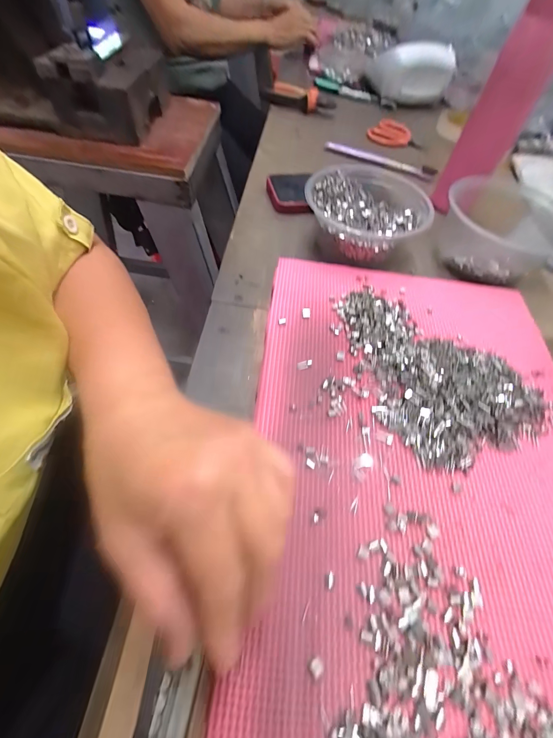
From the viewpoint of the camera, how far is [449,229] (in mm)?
388

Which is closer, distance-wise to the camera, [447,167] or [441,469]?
[441,469]

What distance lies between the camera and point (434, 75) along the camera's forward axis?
2.186 ft

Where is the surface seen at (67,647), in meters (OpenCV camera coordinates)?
(-0.177, 0.235, 0.264)

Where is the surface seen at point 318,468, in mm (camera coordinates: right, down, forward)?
(29, 70, 219)

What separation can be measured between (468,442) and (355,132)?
2.246 ft

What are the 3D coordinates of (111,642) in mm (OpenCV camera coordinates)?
(-94, 155, 177)

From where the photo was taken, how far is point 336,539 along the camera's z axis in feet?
0.648

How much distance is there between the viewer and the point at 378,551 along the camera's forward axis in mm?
196

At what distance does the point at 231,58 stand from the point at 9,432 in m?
1.112

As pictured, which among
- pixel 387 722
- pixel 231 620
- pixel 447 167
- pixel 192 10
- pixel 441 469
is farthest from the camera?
pixel 192 10

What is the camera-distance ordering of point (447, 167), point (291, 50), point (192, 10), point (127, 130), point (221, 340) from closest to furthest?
point (221, 340), point (447, 167), point (127, 130), point (192, 10), point (291, 50)

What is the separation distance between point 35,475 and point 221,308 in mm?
197

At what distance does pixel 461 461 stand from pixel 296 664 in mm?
165

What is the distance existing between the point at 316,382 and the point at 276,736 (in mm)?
199

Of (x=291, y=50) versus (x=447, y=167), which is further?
(x=291, y=50)

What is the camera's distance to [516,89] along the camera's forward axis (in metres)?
0.351

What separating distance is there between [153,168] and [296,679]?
0.659 metres

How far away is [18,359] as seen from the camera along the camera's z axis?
18.7cm

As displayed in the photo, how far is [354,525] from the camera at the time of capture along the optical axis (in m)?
0.204

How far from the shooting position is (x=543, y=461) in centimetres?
24.0

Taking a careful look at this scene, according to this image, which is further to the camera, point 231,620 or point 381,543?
point 381,543

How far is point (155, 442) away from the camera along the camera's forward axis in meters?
0.136
